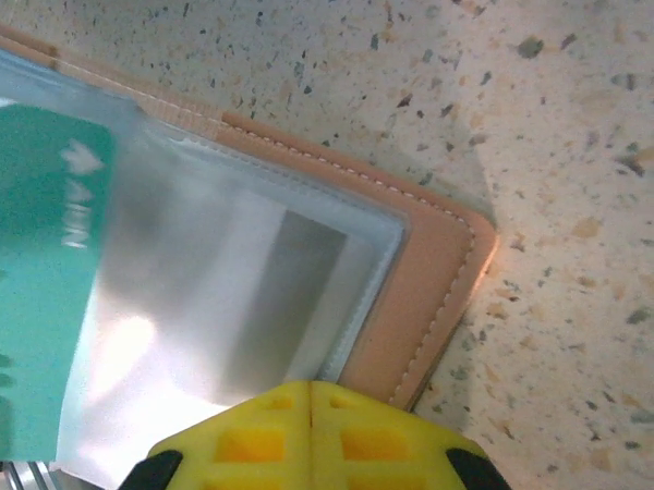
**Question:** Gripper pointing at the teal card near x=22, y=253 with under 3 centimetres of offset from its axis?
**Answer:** No

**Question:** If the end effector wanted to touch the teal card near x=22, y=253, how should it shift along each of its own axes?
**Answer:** 6.3 centimetres left; 3.1 centimetres up; 1.2 centimetres forward

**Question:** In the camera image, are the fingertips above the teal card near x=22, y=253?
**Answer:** No

